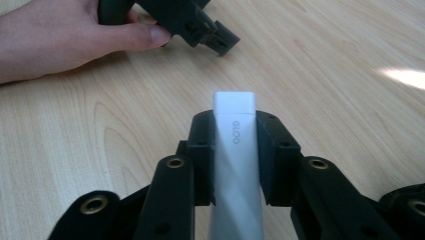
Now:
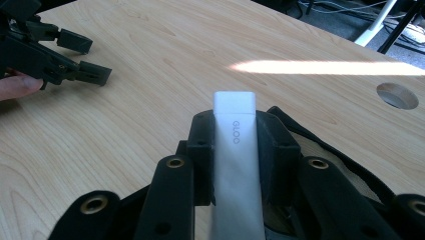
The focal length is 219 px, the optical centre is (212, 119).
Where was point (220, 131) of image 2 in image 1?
moved
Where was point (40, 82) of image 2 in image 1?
[167, 38]
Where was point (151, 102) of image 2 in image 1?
[282, 94]
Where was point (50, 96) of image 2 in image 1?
[162, 54]
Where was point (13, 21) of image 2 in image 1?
moved
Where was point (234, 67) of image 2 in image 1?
[384, 72]
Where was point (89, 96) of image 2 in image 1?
[207, 66]
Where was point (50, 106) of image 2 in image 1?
[162, 67]
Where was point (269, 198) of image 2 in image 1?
on the gripper
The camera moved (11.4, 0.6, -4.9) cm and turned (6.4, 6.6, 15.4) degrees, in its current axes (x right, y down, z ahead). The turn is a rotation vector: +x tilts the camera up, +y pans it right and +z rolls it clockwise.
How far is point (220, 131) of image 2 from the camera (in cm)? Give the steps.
In image 1: it moved, so can't triangulate
Estimated depth ≈ 10.0 cm
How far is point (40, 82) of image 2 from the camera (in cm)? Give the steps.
In image 1: (167, 38)
Lens distortion: small
Corrected for the turn = (167, 38) rotated by (-6.4, -6.6, -15.4) degrees = (125, 80)
Shift in x = 125 - 40 = 85 px
Pixels from centre = 125 - 212 = -87 px
Depth = (focal length × move right - pixels from centre × move ahead) / shift = (219 × 11.4 - (-87) × (-4.9)) / 85 = (2496.6 - 426.3) / 85 = 2070.3 / 85 = 24.4 cm
